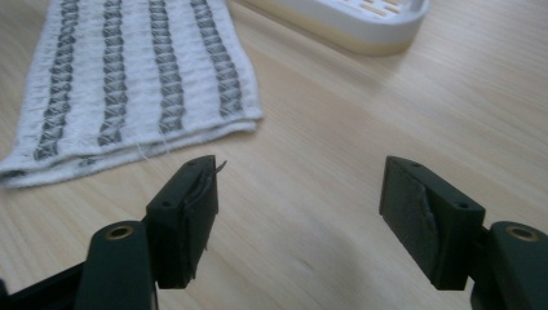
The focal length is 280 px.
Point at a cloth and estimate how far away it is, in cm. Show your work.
Pixel: (136, 78)
Edge pixels: (23, 93), (257, 93)
Size in pixels = 257 - 23 = 234 px
Physical size: about 15.2 cm
Distance from the camera = focal length * physical size / size in pixels = 280 * 15.2 / 234 = 18.2 cm
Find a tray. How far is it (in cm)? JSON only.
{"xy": [361, 20], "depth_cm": 18.1}
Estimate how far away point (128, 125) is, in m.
0.167
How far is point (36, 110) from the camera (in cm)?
17.3
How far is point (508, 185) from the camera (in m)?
0.143
